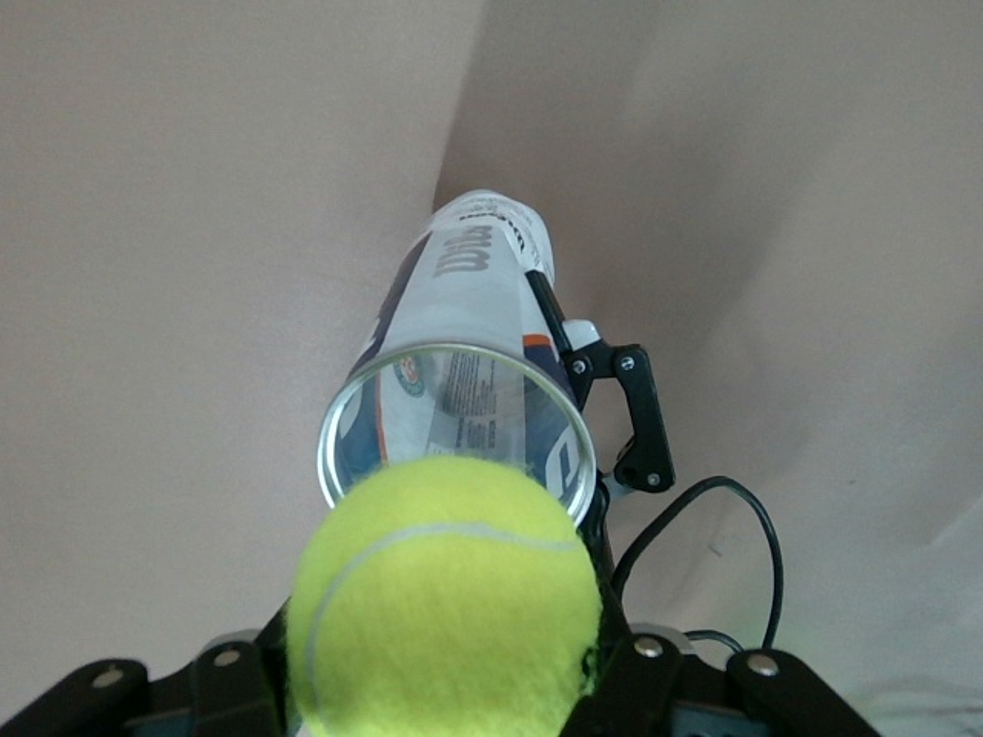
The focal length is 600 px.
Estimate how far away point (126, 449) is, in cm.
42.1
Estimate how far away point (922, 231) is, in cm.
35.0
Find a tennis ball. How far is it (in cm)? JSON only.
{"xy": [446, 605], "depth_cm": 10.5}
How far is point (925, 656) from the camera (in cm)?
60.9
